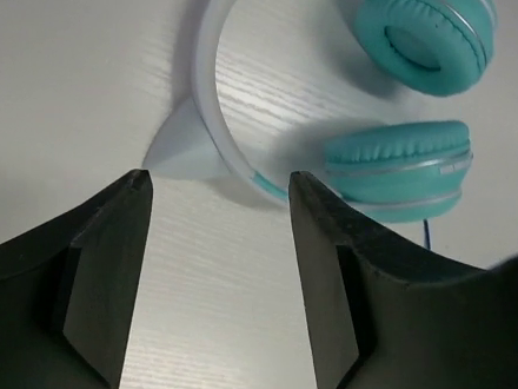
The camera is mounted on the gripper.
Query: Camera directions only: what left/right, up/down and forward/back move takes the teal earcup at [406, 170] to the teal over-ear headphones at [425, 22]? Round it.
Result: 1 cm to the right, 8 cm up, 1 cm forward
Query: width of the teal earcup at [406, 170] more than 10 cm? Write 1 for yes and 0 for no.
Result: 0
